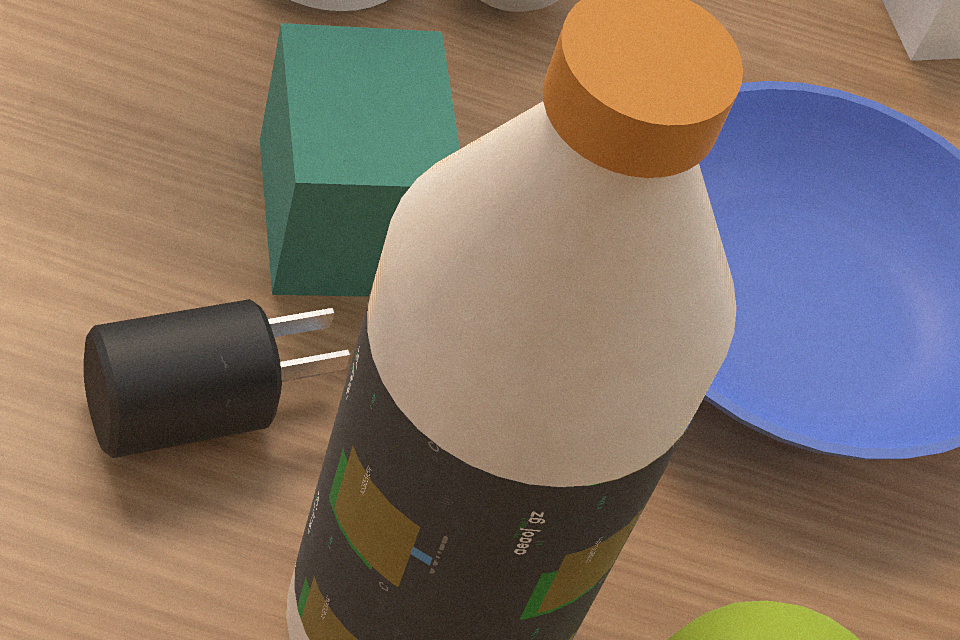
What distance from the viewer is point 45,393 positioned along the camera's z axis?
490mm

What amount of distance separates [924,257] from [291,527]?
20.2 cm

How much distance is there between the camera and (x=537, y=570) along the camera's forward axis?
1.280 ft

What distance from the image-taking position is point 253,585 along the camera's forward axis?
1.548 feet

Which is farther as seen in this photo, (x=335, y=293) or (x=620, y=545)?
(x=335, y=293)

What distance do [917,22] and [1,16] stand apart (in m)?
0.275

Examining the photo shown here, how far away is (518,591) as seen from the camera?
1.300 feet

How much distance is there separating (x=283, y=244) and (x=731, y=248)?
13.1 cm

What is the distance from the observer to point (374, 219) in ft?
1.642

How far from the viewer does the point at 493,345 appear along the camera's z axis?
343 millimetres

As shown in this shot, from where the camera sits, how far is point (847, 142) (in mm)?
571

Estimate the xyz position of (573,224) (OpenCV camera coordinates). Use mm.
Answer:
(15, -16, 330)

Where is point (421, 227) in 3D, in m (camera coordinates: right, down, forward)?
(-0.010, -0.016, 0.354)

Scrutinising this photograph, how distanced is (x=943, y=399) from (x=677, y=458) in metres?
0.076

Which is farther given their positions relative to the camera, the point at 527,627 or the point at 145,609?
the point at 145,609

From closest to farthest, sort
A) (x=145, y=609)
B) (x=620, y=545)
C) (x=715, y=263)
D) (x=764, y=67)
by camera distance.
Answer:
(x=715, y=263) → (x=620, y=545) → (x=145, y=609) → (x=764, y=67)

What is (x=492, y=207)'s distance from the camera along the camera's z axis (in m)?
0.339
